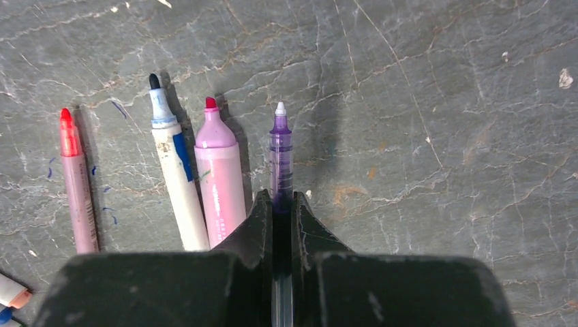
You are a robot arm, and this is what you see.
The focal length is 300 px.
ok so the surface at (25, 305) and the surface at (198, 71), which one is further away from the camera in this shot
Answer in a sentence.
For the surface at (25, 305) versus the surface at (198, 71), the deeper object is the surface at (25, 305).
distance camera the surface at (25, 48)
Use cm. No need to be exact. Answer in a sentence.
The distance from the camera to the surface at (25, 48) comes out to 15 cm.
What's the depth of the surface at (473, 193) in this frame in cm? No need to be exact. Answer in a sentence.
The surface at (473, 193) is at a depth of 17 cm.
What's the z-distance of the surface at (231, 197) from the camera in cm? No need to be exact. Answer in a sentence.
The surface at (231, 197) lies at roughly 16 cm from the camera.
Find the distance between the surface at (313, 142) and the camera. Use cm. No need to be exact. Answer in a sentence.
Looking through the camera, the surface at (313, 142) is about 16 cm away.
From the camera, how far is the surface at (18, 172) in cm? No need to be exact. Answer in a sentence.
The z-distance from the camera to the surface at (18, 172) is 18 cm.
